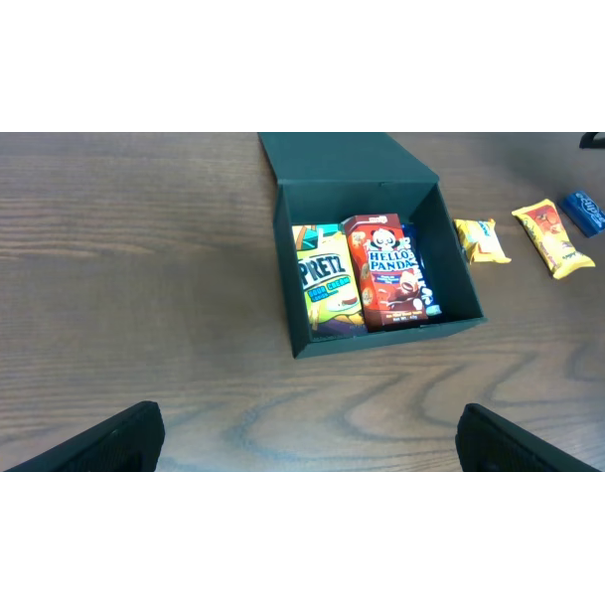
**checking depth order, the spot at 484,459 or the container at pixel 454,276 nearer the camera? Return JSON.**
{"answer": "spot at 484,459"}

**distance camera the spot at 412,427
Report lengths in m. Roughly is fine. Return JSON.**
{"answer_m": 0.37}

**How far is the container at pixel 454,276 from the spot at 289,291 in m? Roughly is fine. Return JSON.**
{"answer_m": 0.20}

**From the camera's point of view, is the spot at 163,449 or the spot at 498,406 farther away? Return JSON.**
{"answer": "spot at 498,406"}

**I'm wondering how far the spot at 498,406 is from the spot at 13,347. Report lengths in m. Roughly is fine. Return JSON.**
{"answer_m": 0.55}

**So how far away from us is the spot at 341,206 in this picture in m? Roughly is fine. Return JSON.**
{"answer_m": 0.40}

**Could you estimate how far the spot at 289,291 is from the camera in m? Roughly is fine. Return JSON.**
{"answer_m": 0.36}

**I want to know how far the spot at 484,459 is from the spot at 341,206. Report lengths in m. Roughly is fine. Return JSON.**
{"answer_m": 0.36}

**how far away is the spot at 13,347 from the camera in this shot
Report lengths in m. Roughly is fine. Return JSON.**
{"answer_m": 0.33}

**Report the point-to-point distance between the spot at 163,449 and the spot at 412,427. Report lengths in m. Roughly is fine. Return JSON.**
{"answer_m": 0.27}

